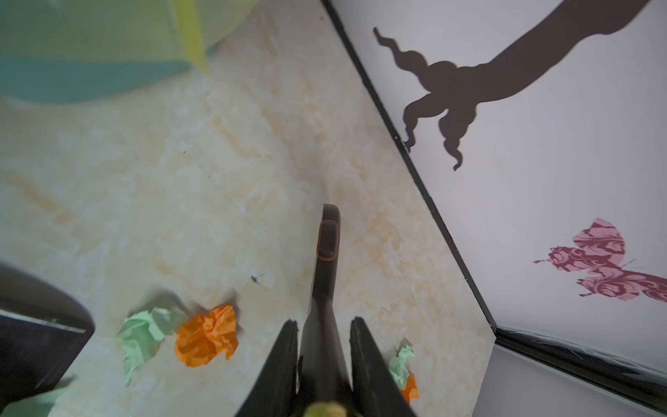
Which object has the greater depth, the point at (50, 219) or the point at (600, 137)?
the point at (600, 137)
Which object has the greater depth, the point at (535, 98) or the point at (215, 96)?
the point at (535, 98)
Which object has the greater depth, the point at (549, 374) or the point at (394, 150)?
the point at (549, 374)
How much distance separates the camera from the point at (246, 305)? No need to be exact.
25 centimeters
